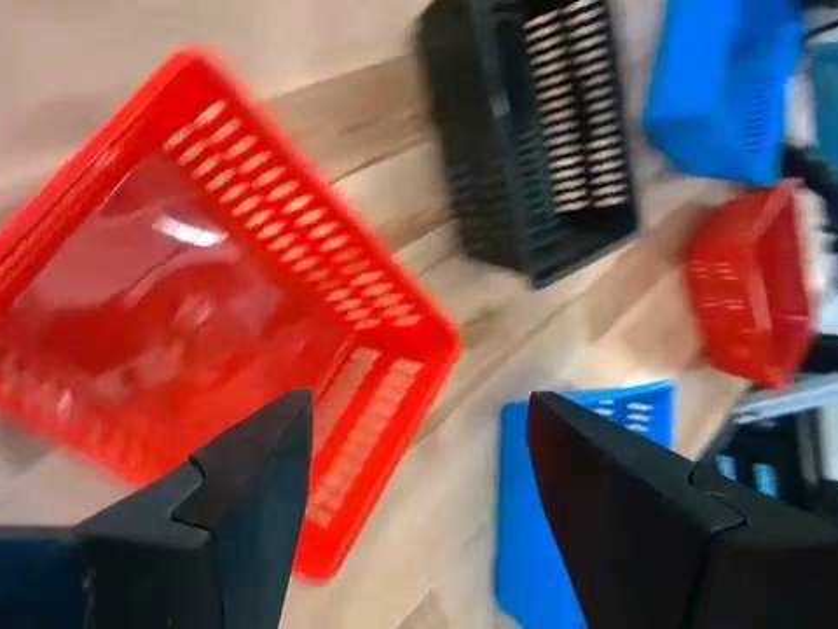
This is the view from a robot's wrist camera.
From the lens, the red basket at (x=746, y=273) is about 45.2 centimetres away.
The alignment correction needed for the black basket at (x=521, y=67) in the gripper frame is 7.5 centimetres right and 8.3 centimetres up.
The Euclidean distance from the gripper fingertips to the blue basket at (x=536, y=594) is 27.1 centimetres.
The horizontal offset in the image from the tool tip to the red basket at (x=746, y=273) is 28.4 centimetres right.
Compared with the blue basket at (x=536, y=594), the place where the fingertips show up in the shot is higher.
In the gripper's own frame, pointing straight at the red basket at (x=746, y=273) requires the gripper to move down.
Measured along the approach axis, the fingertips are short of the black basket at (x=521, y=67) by 27.8 centimetres.
